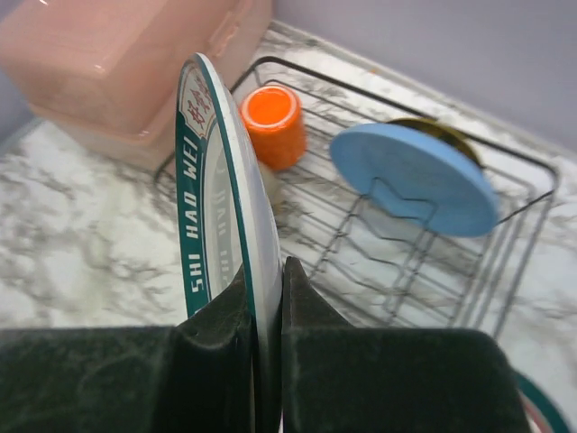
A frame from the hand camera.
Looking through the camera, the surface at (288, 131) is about 0.454 m away.
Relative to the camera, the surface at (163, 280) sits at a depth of 0.487 m.
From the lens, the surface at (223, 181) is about 0.207 m away.
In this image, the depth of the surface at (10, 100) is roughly 0.636 m.
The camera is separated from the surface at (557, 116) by 0.494 m.
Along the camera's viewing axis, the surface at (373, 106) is 0.585 m out.
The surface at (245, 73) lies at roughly 0.624 m from the camera.
